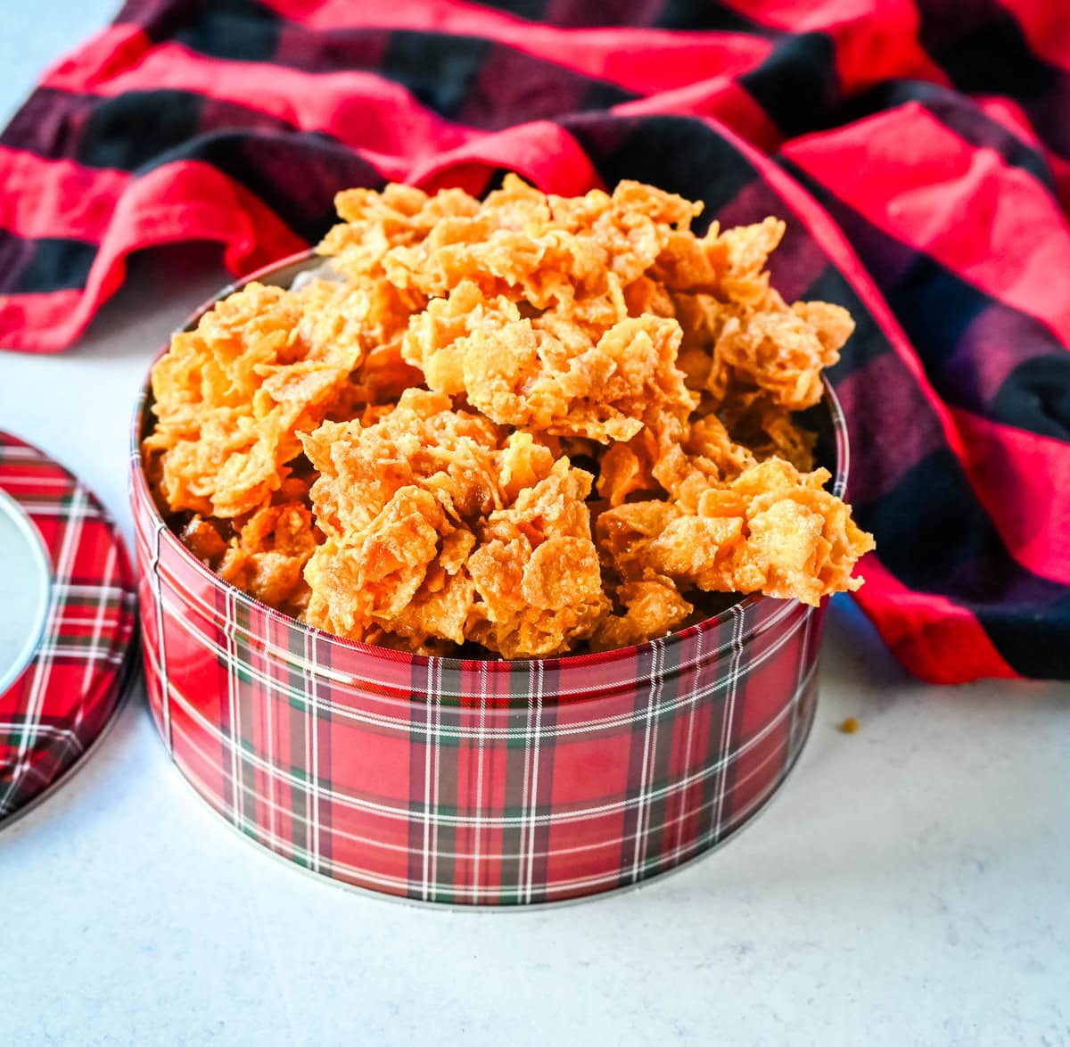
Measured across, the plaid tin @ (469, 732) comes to 17.4cm.
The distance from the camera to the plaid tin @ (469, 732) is 58.8cm.
